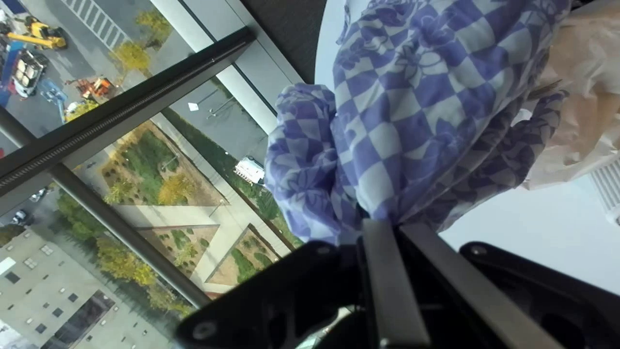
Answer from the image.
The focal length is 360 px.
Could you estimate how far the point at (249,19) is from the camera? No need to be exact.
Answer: 143 cm
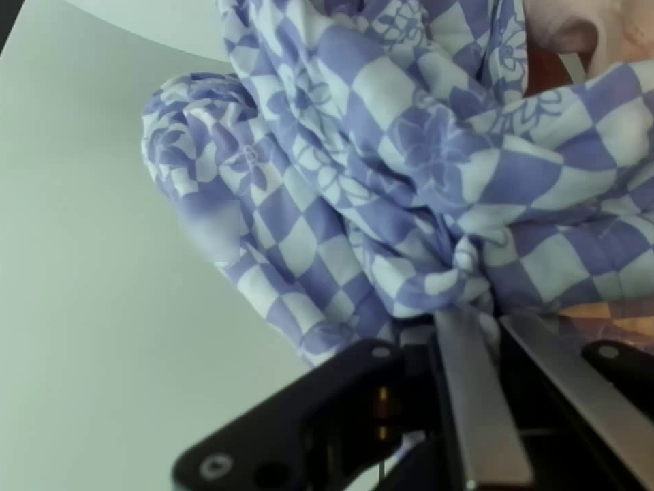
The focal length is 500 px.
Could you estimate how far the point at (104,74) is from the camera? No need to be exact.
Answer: 126 cm
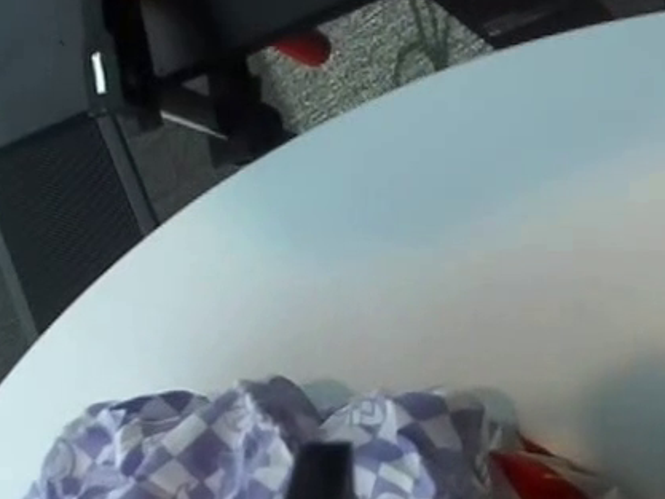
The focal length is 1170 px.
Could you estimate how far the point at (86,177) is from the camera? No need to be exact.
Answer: 156 cm
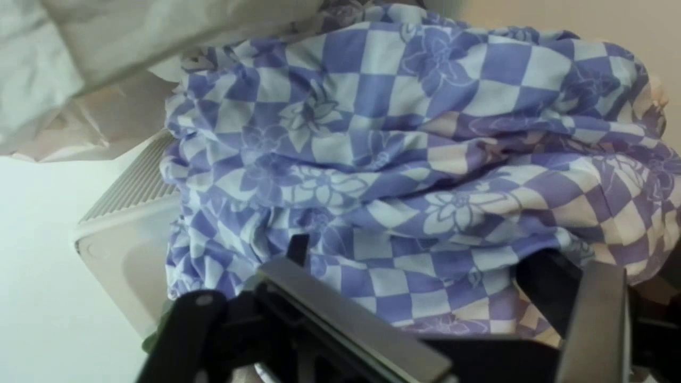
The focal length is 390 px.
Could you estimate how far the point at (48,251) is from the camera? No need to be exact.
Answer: 45 cm
